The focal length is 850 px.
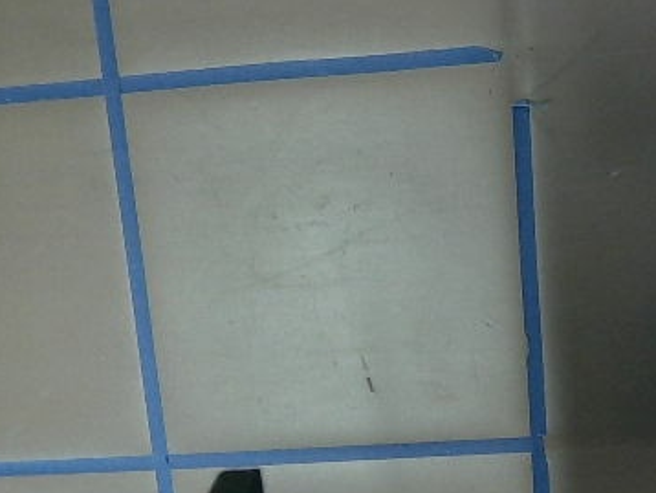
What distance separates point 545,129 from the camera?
1.557 ft

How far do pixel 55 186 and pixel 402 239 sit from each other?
21.3cm

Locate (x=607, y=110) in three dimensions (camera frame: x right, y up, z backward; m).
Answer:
(0.158, 0.077, -0.466)

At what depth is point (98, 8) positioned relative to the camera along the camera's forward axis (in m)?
0.512

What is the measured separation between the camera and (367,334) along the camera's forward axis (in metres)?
0.519

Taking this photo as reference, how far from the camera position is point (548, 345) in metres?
0.499

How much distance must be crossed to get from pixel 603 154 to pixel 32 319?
365 millimetres

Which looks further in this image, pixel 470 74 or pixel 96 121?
pixel 96 121

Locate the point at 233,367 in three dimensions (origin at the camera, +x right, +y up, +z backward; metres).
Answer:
(-0.057, -0.075, -0.540)

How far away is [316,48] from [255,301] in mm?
157

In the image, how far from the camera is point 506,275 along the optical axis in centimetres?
49.6

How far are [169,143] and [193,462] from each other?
202 millimetres

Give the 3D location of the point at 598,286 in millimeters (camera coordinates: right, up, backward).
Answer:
(159, -24, -486)

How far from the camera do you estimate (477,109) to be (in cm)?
48.0

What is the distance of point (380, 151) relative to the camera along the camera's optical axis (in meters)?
0.496

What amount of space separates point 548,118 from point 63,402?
351 millimetres

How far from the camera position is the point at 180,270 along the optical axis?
1.753 feet

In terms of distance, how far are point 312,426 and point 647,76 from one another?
0.958 ft

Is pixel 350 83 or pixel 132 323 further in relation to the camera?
pixel 132 323

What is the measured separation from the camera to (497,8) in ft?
1.531
